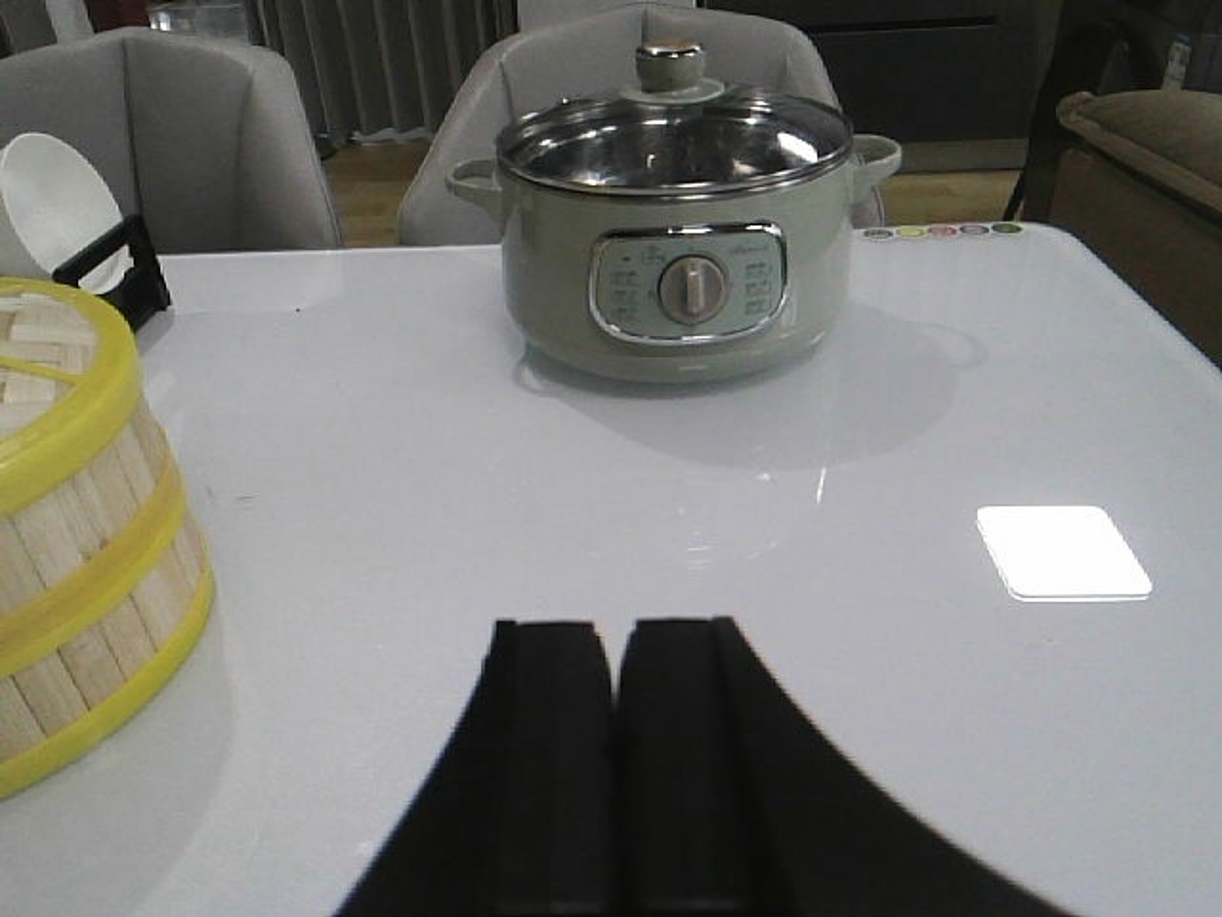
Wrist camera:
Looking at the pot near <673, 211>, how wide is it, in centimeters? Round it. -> Roughly 25 cm.
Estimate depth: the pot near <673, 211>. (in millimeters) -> 535 mm, roughly.
